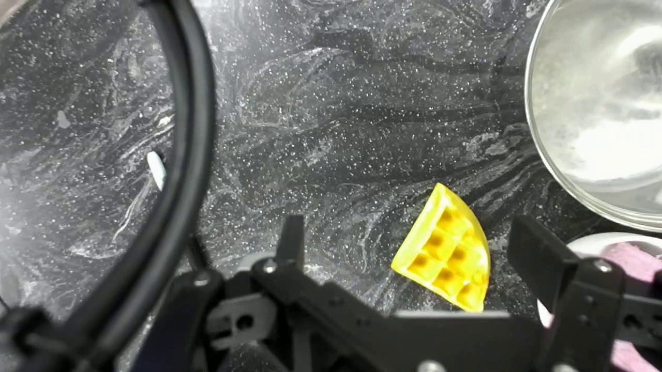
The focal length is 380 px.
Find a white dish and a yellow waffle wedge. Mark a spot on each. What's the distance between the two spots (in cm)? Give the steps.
White dish: pixel (590, 245), depth ≈ 30.1 cm
Yellow waffle wedge: pixel (452, 253), depth ≈ 30.4 cm
Difference across the image ≈ 10.8 cm
Depth difference = 30.4 − 30.1 = 0.3 cm
Straight-line distance = √(difference across the image² + depth difference²) = √(10.8² + 0.3²) = 10.8 cm
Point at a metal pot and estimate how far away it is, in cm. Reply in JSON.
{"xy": [610, 93], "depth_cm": 29.7}
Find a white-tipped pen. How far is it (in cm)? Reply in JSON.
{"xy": [156, 169], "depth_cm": 34.6}
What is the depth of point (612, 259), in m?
0.305
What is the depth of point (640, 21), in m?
0.287
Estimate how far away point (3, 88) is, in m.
0.359
